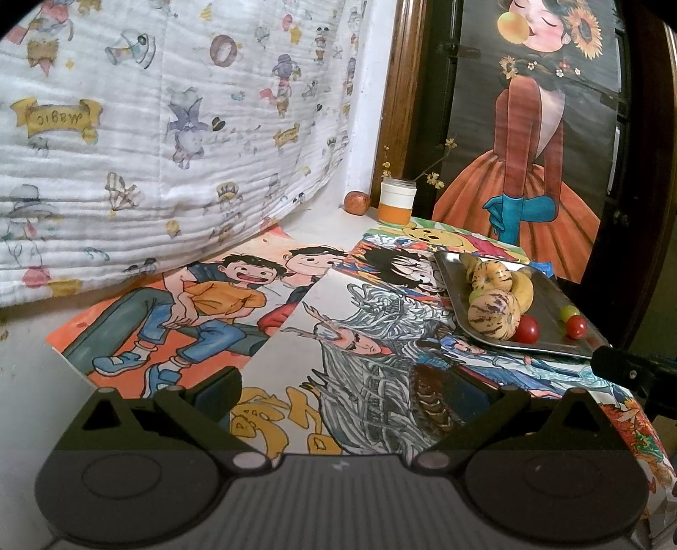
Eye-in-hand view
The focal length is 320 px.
Operator: How far away does the surface at (293, 414) sit from the point where this was shot? Reply in plain English.
Robot: The scene depth at the surface at (293, 414) is 15.5 centimetres.
Operator: Which of these two is further from the camera: the surface at (152, 166), the surface at (243, 62)? Reply in plain English.
Robot: Seen from the camera, of the surface at (152, 166) and the surface at (243, 62) the further one is the surface at (243, 62).
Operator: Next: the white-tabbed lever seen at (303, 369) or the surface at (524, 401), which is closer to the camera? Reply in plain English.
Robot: I can't answer that: there isn't a white-tabbed lever in the photo.
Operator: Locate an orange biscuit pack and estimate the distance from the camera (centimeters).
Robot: I don't see any orange biscuit pack in this image.
